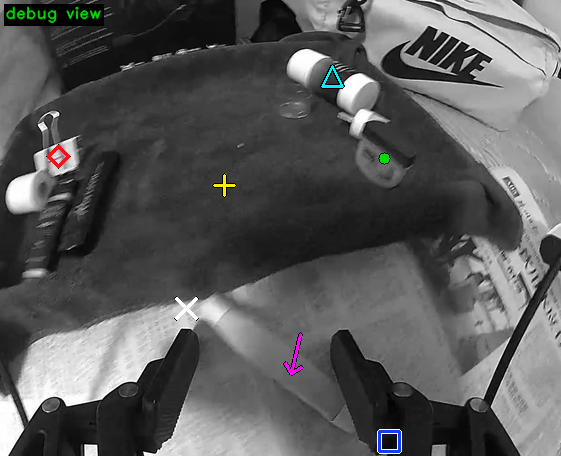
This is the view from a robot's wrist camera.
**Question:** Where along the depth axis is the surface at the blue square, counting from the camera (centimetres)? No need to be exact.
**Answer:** approximately 5 centimeters

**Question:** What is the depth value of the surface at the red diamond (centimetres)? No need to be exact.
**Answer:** approximately 16 centimeters

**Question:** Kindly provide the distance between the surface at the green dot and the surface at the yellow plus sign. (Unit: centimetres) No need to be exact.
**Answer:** approximately 10 centimeters

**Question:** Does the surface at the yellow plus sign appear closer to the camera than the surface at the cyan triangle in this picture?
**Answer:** yes

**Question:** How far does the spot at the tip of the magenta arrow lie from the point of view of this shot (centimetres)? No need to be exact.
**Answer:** approximately 10 centimeters

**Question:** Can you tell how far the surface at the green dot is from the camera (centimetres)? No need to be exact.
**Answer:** approximately 15 centimeters

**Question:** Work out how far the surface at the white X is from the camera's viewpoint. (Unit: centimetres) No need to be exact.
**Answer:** approximately 12 centimeters

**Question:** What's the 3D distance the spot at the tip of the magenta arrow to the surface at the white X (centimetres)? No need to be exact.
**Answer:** approximately 6 centimeters

